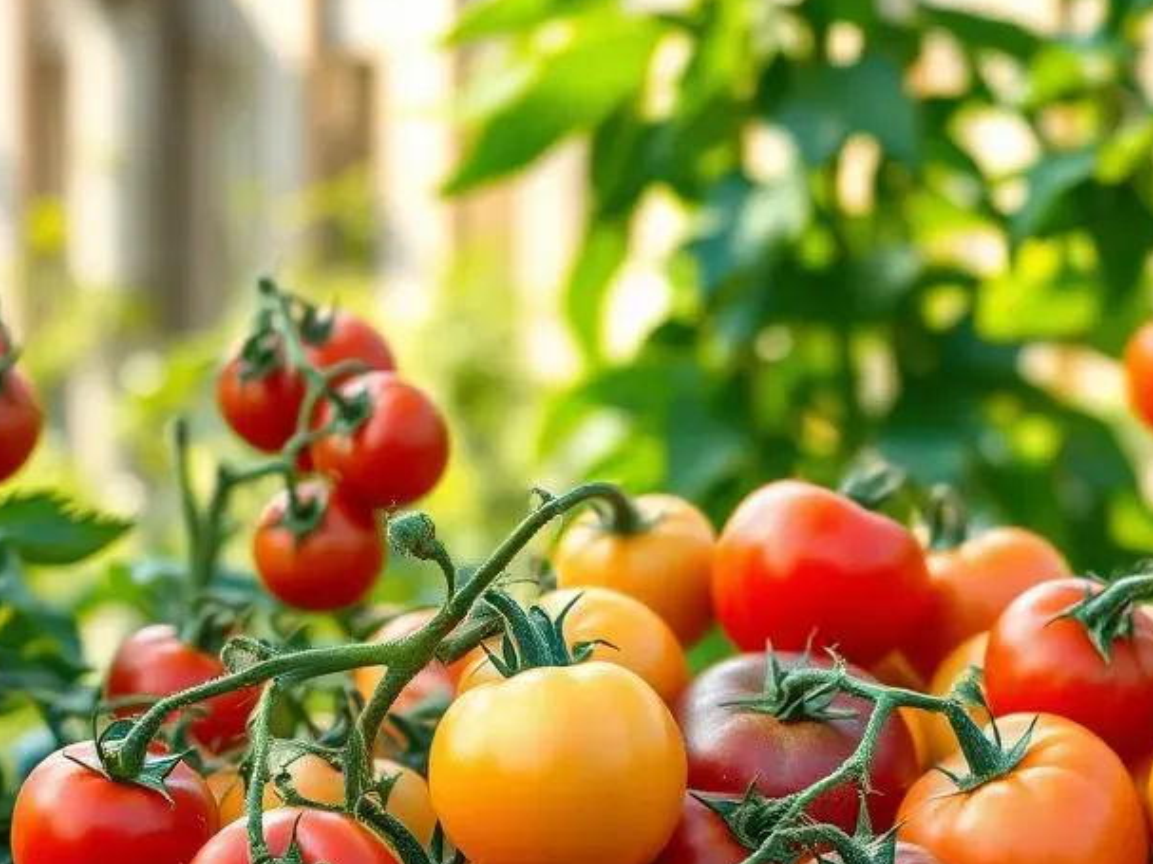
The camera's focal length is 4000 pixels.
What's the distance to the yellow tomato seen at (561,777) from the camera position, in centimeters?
I'd estimate 106.4 cm.
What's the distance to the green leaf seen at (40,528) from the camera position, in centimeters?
I'd estimate 136.4 cm.
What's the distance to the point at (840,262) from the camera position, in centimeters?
I'd estimate 179.8 cm.
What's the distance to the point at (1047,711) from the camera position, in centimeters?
I'd estimate 116.3 cm.
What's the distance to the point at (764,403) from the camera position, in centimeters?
I'd estimate 180.3 cm.
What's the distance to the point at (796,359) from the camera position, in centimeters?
I'd estimate 181.7 cm.
